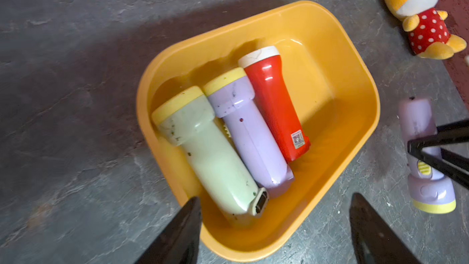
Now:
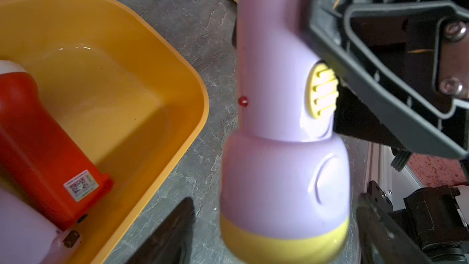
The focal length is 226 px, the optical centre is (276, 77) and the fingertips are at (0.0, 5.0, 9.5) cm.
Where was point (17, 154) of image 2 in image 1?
[272, 107]
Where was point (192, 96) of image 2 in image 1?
[360, 97]
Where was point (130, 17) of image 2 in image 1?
[335, 26]
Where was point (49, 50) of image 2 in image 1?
[279, 39]
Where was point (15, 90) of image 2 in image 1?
[276, 67]
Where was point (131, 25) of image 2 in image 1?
[333, 32]
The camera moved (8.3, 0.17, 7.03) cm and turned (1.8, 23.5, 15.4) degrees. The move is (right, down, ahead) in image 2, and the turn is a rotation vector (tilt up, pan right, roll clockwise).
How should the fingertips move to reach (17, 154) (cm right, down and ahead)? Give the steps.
Same point in image 1: (272, 107)
Lens distortion: small
Without the rotation = (272, 107) rotated by (-1.8, -23.5, -15.4) degrees = (184, 131)
Disparity in x = 184 - 17 = 167 px
Pixels from centre = 184 - 276 = -92 px
Depth = (focal length * move right - pixels from centre * move ahead) / disparity = (226 * 8.3 - (-92) * 7.03) / 167 = (1875.8 - (-646.76)) / 167 = 2522.56 / 167 = 15.1 cm
Right of the camera ≈ -17.4 cm
Down from the camera ≈ 4.8 cm
From the fingertips = (right, down, depth) - fingertips = (-17.4, 4.8, 15.1) - (0.0, 5.0, 9.5) = (-17.4, -0.2, 5.6) cm
Between the fingers? no
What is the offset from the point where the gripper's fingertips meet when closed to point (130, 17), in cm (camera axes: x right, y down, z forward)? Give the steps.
Same point in image 1: (335, 26)
Lens distortion: small
Without the rotation = (335, 26) rotated by (-1.8, -23.5, -15.4) degrees = (227, 33)
Disparity in x = 227 - 130 = 97 px
Pixels from centre = 227 - 276 = -49 px
Depth = (focal length * move right - pixels from centre * move ahead) / disparity = (226 * 8.3 - (-49) * 7.03) / 97 = (1875.8 - (-344.47)) / 97 = 2220.27 / 97 = 22.9 cm
Right of the camera ≈ -14.8 cm
Down from the camera ≈ -5.7 cm
From the fingertips = (right, down, depth) - fingertips = (-14.8, -5.7, 22.9) - (0.0, 5.0, 9.5) = (-14.8, -10.7, 13.4) cm
Between the fingers? no
